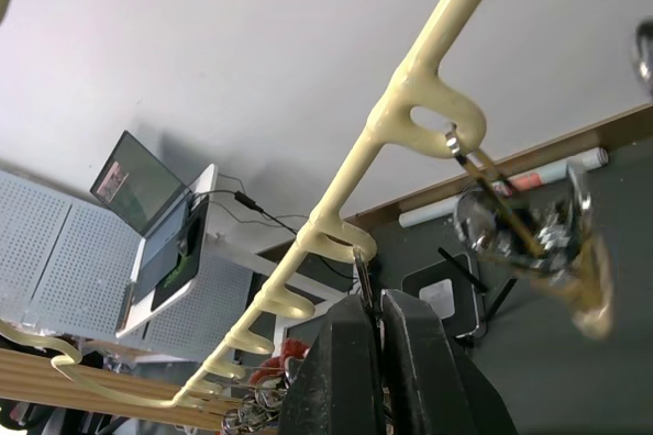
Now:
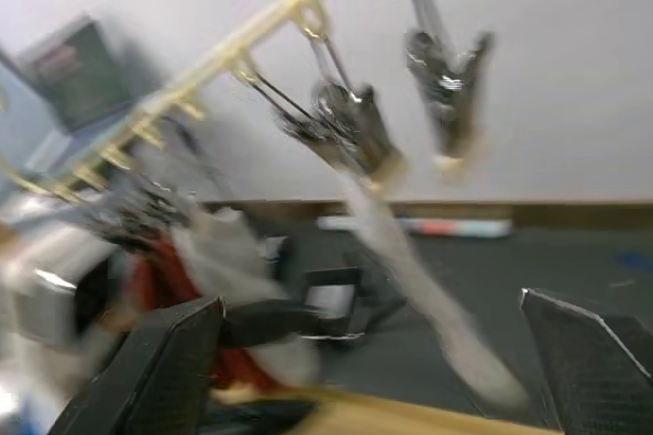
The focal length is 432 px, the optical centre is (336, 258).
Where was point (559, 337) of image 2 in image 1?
on the gripper
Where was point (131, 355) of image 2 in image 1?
on the gripper
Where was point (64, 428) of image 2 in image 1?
on the gripper
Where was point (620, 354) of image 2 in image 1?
on the gripper
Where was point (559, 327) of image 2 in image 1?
on the gripper
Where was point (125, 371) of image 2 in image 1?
on the gripper
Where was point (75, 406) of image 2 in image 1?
on the gripper
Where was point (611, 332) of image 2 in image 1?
on the gripper
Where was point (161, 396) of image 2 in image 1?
on the gripper
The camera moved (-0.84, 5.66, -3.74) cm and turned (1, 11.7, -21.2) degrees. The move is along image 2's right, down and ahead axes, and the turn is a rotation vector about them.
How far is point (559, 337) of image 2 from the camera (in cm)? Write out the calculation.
Match in image 1: it moves with the camera, so can't triangulate
Depth ≈ 8.8 cm
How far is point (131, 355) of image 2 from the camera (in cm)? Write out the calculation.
Match in image 1: it moves with the camera, so can't triangulate
Depth ≈ 7.1 cm
